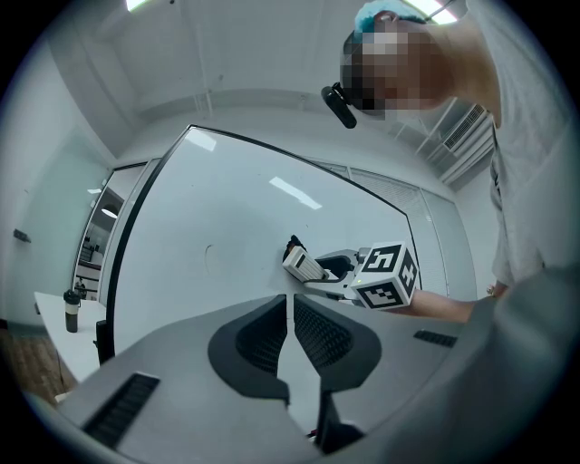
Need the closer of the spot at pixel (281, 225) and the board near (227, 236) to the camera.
The board near (227, 236)
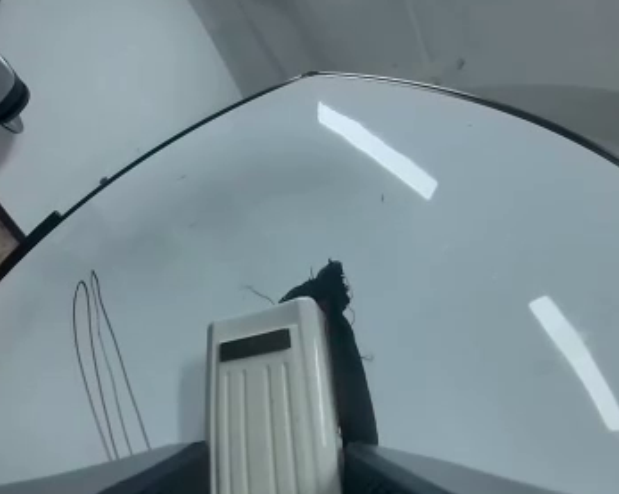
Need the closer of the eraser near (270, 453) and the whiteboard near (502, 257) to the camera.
The eraser
